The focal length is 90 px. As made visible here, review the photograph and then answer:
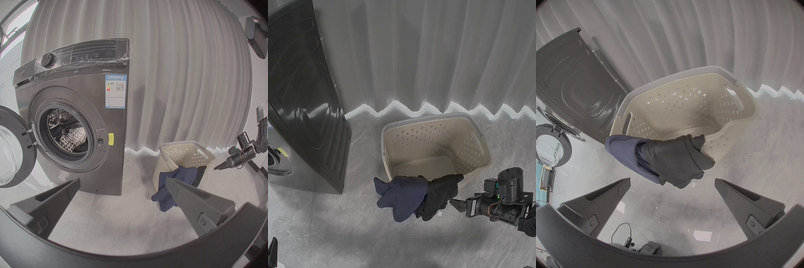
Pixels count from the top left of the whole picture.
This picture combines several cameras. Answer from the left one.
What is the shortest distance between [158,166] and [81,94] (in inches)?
23.87

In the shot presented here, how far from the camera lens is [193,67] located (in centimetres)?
68.5

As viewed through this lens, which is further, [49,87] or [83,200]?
[83,200]

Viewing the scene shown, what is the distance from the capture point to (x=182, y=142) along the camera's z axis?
67.0 centimetres

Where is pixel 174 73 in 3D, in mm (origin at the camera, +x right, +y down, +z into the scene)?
(385, -548, 706)

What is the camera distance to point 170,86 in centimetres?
75.4

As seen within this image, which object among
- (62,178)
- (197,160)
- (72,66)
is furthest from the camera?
(197,160)

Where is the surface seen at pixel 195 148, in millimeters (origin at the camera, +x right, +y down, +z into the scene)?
(516, 115, 683)

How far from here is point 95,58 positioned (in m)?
0.207

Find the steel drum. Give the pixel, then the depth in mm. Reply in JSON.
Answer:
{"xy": [65, 130], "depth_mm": 634}

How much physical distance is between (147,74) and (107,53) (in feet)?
1.915

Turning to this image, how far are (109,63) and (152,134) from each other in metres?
0.895

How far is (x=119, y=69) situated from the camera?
0.787 feet

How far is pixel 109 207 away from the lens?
18.94 inches

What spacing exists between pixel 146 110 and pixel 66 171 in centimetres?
82.9

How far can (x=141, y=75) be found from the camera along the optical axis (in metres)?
0.719

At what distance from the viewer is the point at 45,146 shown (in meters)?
0.350

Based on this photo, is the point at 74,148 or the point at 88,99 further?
the point at 74,148
